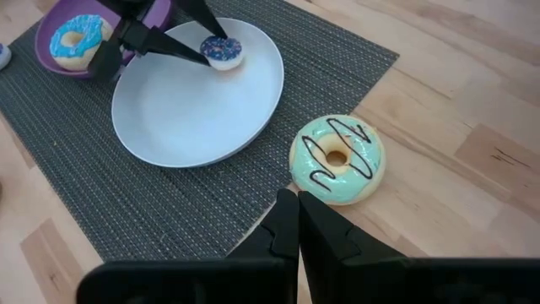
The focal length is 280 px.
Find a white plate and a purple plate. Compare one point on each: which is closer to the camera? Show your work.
White plate: pixel (191, 110), depth ≈ 31.1 cm
Purple plate: pixel (51, 24), depth ≈ 39.6 cm
Compare the depths: 31.1 < 39.6
Closer to the camera: white plate
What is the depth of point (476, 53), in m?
0.283
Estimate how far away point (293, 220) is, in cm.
7.8
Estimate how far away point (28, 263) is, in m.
0.274
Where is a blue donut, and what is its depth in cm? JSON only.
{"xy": [85, 24], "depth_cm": 35.7}
